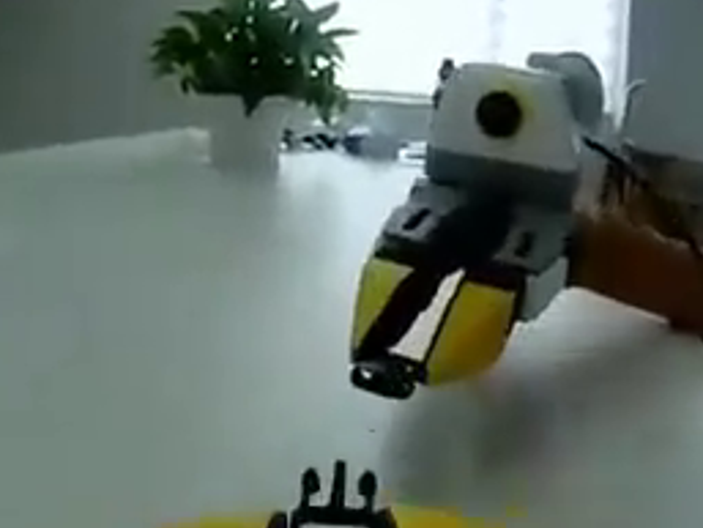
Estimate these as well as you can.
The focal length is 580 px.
**Question:** From this vantage point, how far off is the potted plant? Report lengths in m. Write "can't see it" for anything that's not in the picture.
**Answer:** approx. 0.96 m

